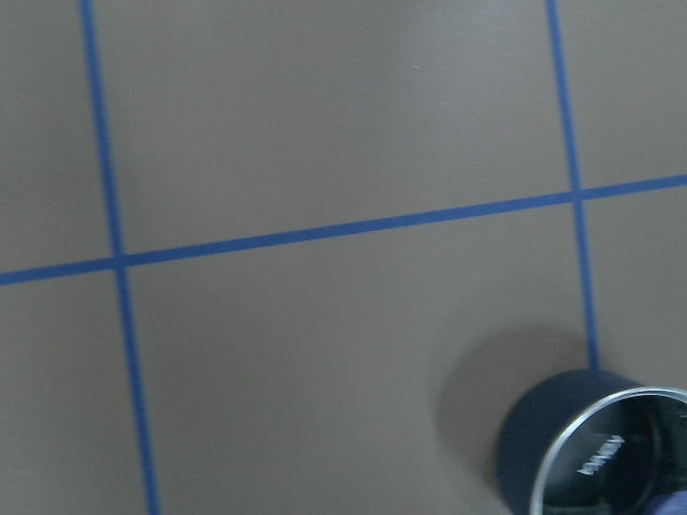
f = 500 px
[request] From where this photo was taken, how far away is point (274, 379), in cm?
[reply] That's 42.9 cm.
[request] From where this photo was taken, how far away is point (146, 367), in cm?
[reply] That's 41.8 cm.
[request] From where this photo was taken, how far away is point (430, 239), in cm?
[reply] That's 43.8 cm.
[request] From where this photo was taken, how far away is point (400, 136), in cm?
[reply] That's 43.3 cm.
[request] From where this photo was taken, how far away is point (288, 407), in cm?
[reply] That's 43.1 cm.
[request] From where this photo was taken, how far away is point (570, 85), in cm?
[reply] That's 44.5 cm.
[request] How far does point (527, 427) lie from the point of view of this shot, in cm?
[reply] 41.1 cm from the camera.
